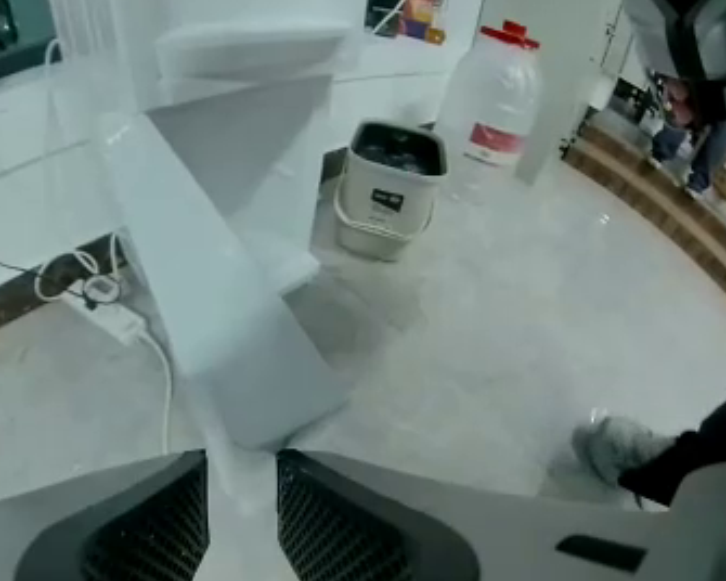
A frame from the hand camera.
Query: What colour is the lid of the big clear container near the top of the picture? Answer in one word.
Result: Red
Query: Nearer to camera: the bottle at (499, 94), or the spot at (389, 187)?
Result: The spot at (389, 187)
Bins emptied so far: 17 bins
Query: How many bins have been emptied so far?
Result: So far, 17 bins have been emptied.
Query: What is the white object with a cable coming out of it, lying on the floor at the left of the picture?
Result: It looks like a white power strip.
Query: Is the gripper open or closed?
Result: It is open.
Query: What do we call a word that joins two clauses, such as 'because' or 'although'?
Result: A word that joins clauses like that is called a conjunction.
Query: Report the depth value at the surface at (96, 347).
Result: 426 mm
